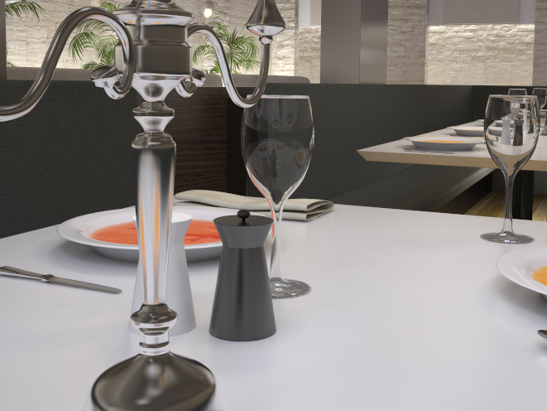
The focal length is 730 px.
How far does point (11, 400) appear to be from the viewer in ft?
1.91

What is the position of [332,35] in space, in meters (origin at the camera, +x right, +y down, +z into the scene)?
(0.44, -1.27, 5.41)

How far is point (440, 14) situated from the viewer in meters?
11.3

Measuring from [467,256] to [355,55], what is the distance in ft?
14.7

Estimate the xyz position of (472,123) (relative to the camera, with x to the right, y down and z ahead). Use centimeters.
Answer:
(128, -53, 465)

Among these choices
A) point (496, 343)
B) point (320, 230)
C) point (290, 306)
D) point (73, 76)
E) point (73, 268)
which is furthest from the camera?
point (73, 76)

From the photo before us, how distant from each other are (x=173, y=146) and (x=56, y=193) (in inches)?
58.3

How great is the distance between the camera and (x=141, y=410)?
1.50ft

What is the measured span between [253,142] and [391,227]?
50 centimetres

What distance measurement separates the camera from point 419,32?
11342mm

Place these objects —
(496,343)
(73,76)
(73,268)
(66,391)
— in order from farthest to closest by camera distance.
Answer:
(73,76) > (73,268) > (496,343) > (66,391)

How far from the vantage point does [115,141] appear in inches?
81.7

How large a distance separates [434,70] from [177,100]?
1083 cm

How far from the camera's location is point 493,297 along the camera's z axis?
33.6 inches

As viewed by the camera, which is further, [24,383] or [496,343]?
[496,343]

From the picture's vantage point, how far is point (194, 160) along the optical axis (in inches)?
110

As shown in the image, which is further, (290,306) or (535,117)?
(535,117)

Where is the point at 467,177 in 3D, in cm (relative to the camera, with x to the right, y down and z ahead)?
(120, -17, 448)

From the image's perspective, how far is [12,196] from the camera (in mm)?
1736

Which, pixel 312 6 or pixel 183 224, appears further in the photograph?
pixel 312 6

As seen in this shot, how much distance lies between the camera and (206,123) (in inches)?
112

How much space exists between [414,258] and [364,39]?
15.0 ft

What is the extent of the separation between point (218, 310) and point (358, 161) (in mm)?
3329
